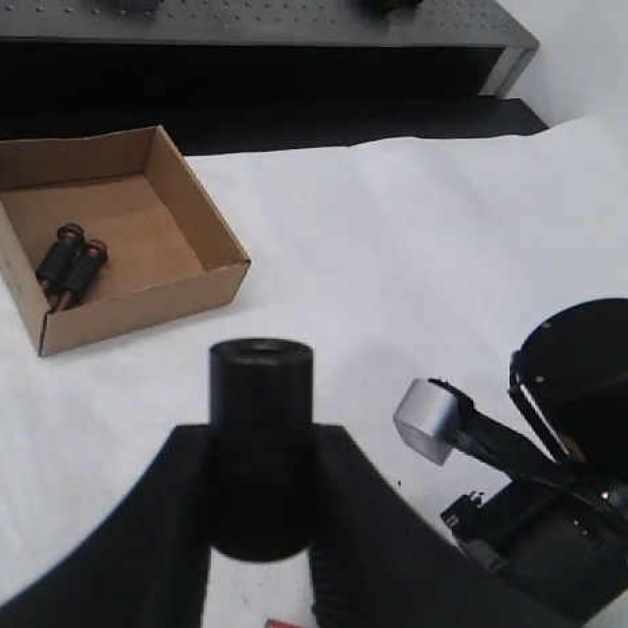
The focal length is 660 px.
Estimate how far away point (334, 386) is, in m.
0.482
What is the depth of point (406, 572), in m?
0.072
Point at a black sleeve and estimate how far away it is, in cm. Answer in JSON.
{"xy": [261, 390], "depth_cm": 10.6}
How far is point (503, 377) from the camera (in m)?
0.543
